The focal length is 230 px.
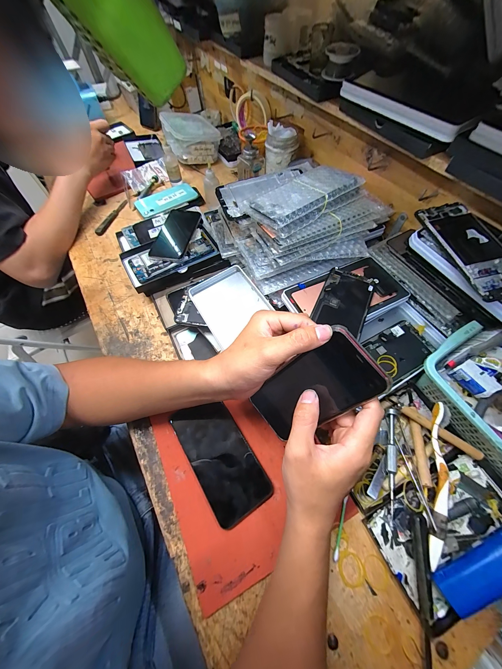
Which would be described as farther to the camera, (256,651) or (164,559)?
(164,559)

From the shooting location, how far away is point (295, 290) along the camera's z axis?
1.217 feet

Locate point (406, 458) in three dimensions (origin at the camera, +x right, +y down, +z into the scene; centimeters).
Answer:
(20.4, 16.3, 30.6)

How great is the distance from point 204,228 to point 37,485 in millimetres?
480

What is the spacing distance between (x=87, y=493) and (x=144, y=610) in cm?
19.5

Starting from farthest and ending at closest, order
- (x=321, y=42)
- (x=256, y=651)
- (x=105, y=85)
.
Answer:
(x=105, y=85)
(x=321, y=42)
(x=256, y=651)

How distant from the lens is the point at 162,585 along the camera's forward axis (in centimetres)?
34.9

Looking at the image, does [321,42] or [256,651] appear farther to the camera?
[321,42]

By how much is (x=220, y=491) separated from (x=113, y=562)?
132 millimetres

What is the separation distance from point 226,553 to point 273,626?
8.2 centimetres

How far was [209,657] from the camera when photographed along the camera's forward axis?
0.23 meters

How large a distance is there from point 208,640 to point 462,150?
58.9 cm

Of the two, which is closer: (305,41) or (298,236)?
(298,236)

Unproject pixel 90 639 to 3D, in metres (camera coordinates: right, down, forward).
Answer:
(-0.133, 0.253, 0.193)

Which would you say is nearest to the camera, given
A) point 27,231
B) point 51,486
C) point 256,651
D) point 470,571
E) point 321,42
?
point 256,651

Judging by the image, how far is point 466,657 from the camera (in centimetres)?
23.2

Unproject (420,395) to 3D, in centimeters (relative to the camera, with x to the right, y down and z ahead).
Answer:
(25.6, 9.2, 35.2)

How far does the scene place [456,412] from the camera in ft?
0.99

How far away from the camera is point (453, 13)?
0.891 ft

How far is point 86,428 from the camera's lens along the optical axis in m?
0.45

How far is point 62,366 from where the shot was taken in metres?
0.31

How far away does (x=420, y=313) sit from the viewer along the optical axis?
1.259ft
